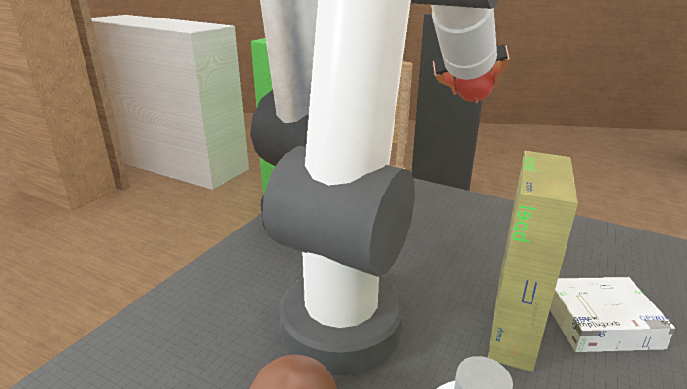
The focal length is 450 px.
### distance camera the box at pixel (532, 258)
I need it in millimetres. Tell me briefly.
350 mm, roughly.

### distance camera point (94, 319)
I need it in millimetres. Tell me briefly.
1653 mm, roughly.

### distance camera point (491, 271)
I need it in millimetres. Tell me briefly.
526 mm, roughly.

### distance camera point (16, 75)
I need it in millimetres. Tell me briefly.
2080 mm, roughly.

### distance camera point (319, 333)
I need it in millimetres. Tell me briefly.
395 mm, roughly.

